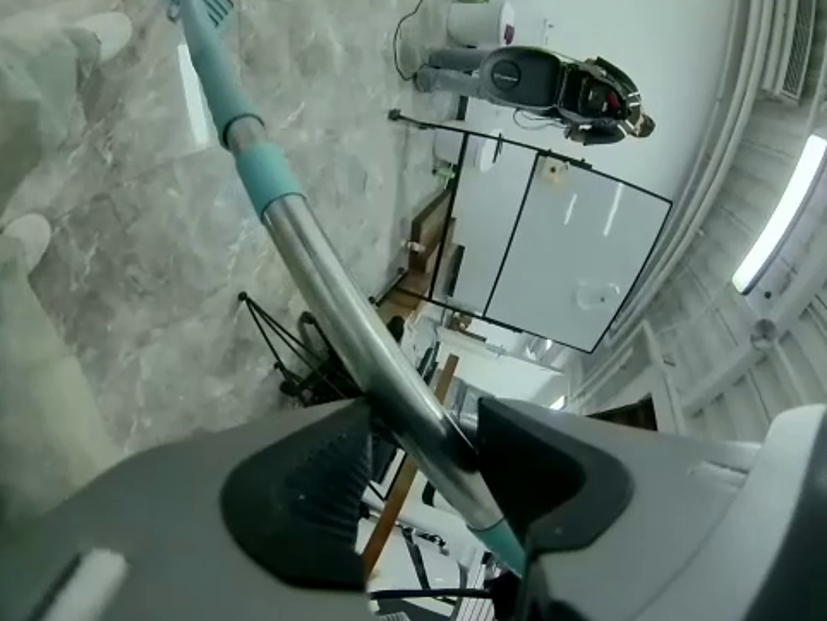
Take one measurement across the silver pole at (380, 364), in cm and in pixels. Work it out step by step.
True size ≈ 1.6 cm
Edges: (357, 381), (400, 352)
Size in pixels = sqrt((400 - 357)^2 + (381 - 352)^2) = 52 px
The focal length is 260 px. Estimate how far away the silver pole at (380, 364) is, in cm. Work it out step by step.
Depth = focal length * true size / size in pixels = 260 * 1.6 / 52 = 8.0 cm
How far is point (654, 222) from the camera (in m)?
1.261
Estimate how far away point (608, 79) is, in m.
1.004
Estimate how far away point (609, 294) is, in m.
1.552
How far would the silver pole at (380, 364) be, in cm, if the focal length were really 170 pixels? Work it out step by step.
Depth = focal length * true size / size in pixels = 170 * 1.6 / 52 = 5.2 cm
